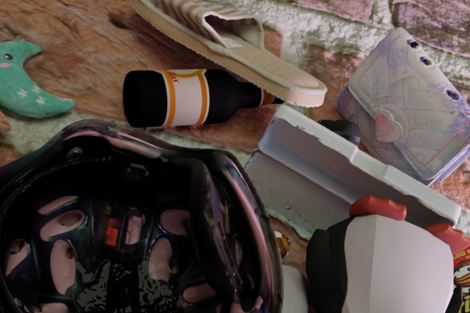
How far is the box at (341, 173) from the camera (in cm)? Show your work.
Edge pixels: (271, 117), (454, 224)
True span ≈ 21.0 cm
Span in pixels = √((454 − 271)² + (224 − 117)²) = 212 px
Focal length ≈ 670 px
Distance = focal length × true span / span in pixels = 670 × 21.0 / 212 = 66.4 cm
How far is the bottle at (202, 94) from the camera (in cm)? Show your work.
Edge pixels: (123, 104), (284, 101)
True span ≈ 17.6 cm
Span in pixels = √((284 − 123)² + (104 − 101)²) = 161 px
Distance = focal length × true span / span in pixels = 670 × 17.6 / 161 = 73.2 cm
